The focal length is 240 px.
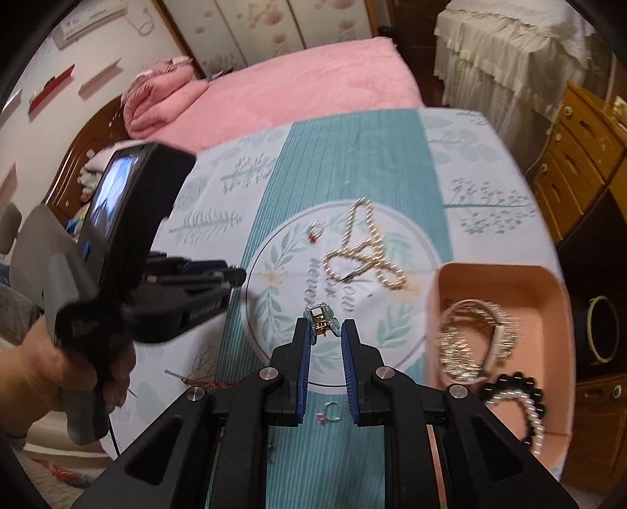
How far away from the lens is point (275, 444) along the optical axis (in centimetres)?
17.4

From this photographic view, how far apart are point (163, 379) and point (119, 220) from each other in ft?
0.821

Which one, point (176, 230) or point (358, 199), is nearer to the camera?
point (358, 199)

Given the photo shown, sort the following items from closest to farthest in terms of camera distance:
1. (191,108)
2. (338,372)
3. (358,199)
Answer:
(338,372), (358,199), (191,108)

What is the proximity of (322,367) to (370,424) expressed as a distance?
0.450ft

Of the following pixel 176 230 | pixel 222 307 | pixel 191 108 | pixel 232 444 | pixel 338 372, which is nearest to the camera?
pixel 232 444

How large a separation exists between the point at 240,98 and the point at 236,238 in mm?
1106

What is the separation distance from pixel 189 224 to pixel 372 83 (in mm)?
785

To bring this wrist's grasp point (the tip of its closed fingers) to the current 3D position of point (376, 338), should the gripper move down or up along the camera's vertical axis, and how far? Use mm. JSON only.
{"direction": "down", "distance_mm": 23}

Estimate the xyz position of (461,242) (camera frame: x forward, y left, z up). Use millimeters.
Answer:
(217, -141, 28)

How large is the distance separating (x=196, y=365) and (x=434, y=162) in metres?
0.384

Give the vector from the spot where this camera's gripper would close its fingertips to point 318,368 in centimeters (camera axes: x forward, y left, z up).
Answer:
(7.1, 0.6, -5.1)

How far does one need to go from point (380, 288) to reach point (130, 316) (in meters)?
0.196

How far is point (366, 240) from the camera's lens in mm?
243

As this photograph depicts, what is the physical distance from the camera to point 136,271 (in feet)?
0.284

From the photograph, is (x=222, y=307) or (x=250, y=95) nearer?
(x=222, y=307)

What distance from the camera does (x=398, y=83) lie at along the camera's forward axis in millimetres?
636

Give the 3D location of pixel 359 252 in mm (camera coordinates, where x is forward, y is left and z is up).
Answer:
(241, -36, 17)

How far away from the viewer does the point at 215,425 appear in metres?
0.063

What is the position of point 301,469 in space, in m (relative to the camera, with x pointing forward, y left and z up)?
(0.158, 0.020, -0.178)

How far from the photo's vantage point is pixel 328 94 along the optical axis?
689mm

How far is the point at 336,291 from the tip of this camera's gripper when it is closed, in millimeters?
101

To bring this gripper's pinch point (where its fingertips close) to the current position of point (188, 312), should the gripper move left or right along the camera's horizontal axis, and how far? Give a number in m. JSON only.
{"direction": "left", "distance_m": 0.070}

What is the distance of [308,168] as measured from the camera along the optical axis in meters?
0.320

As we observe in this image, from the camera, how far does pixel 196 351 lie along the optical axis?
23.6 centimetres

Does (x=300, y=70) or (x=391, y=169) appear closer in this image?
(x=391, y=169)

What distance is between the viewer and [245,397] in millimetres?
67
